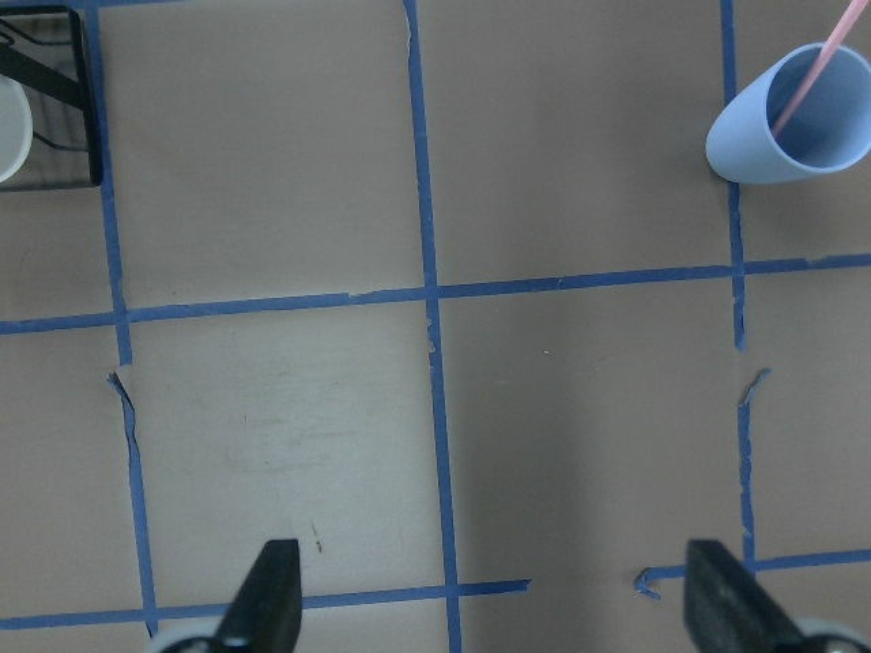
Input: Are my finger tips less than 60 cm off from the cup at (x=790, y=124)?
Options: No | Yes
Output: Yes
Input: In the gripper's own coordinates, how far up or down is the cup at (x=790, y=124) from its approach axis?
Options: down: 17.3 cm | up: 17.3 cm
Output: up: 17.3 cm
